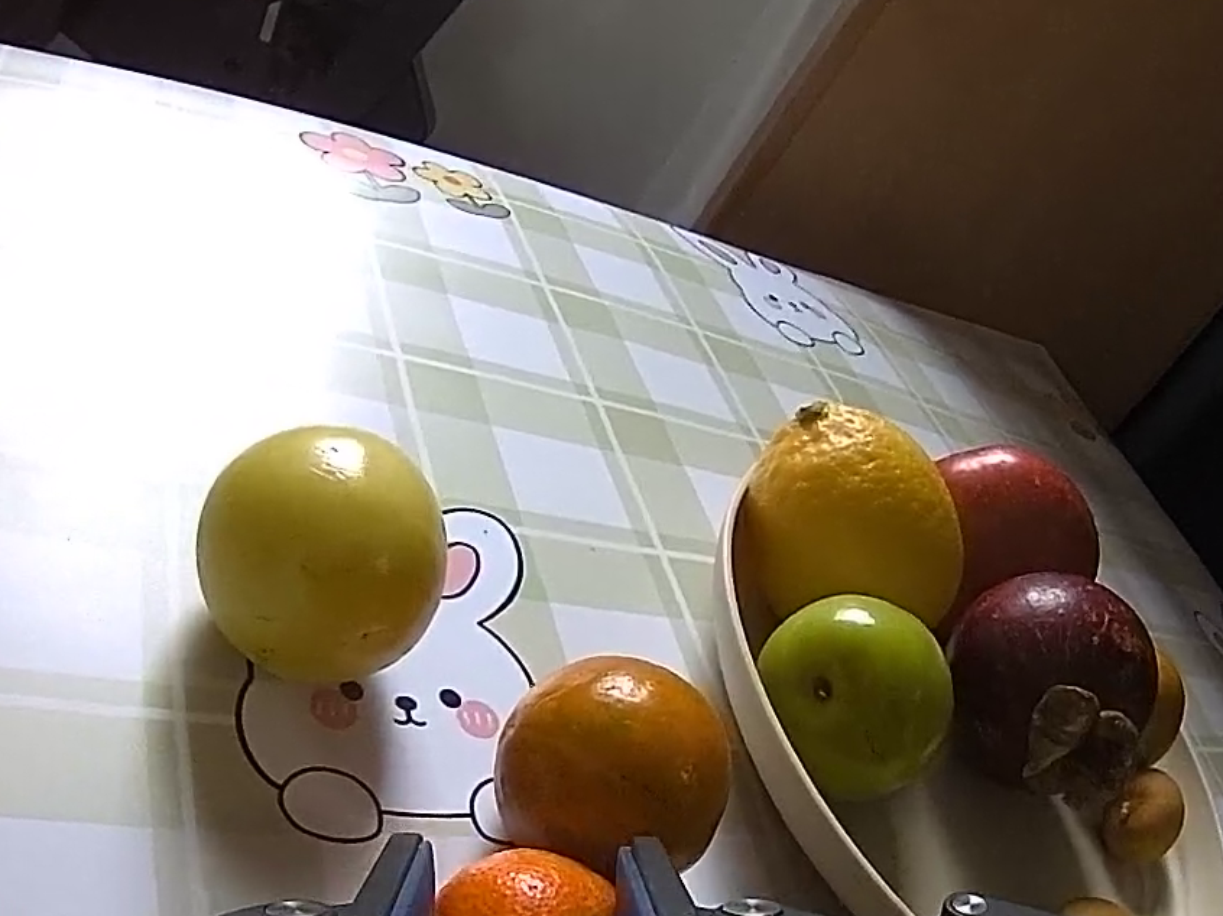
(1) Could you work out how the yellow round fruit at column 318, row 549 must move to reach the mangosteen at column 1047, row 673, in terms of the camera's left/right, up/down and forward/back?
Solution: 160 millimetres to the right; 26 millimetres down; 62 millimetres forward
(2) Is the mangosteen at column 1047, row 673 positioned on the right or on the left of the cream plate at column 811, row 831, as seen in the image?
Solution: right
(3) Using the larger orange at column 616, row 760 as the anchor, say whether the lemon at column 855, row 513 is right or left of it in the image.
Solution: right
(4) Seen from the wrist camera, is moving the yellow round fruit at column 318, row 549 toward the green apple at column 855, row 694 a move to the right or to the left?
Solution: right
